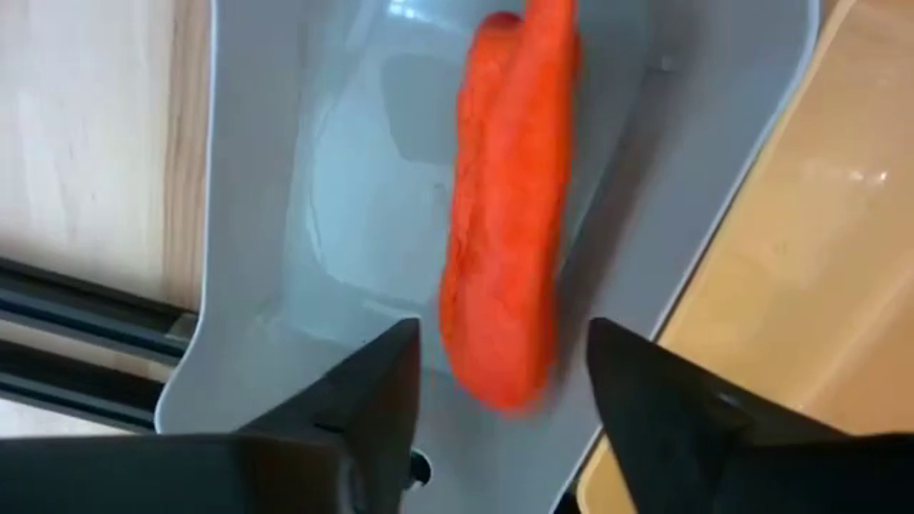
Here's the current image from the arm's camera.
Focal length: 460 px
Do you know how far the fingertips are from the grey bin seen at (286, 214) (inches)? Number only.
5.2
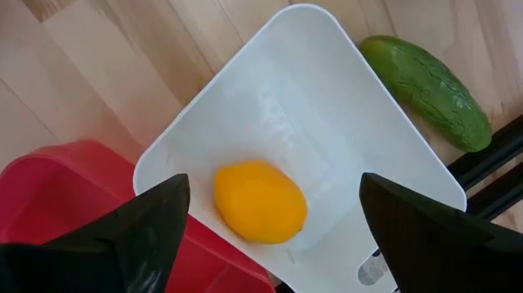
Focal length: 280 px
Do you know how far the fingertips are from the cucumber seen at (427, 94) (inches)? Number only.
7.0
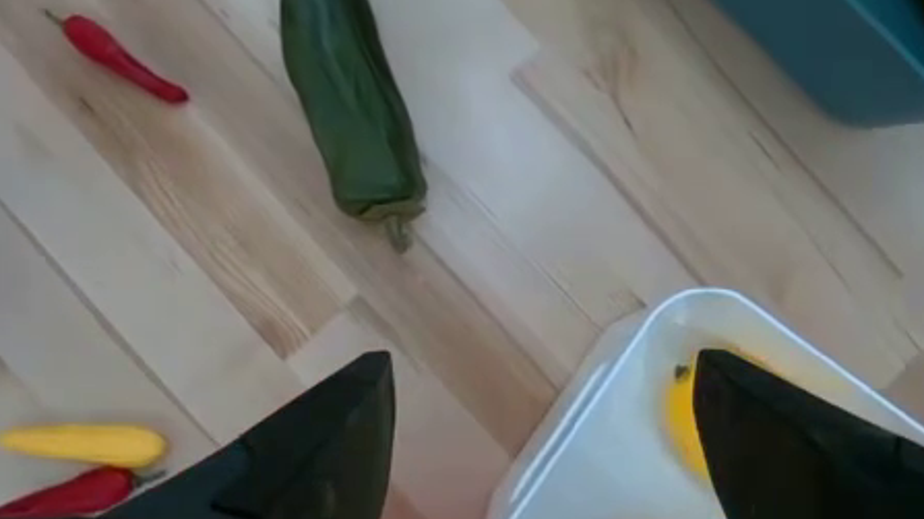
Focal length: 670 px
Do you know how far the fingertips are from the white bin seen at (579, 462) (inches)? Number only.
7.4
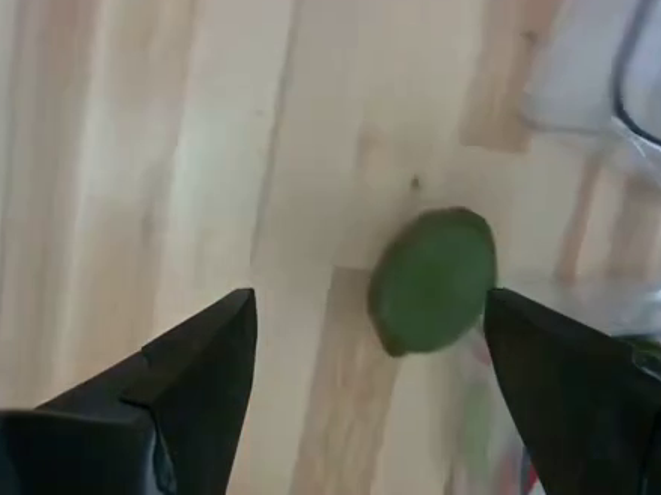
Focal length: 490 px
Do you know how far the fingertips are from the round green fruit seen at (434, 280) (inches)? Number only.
4.6
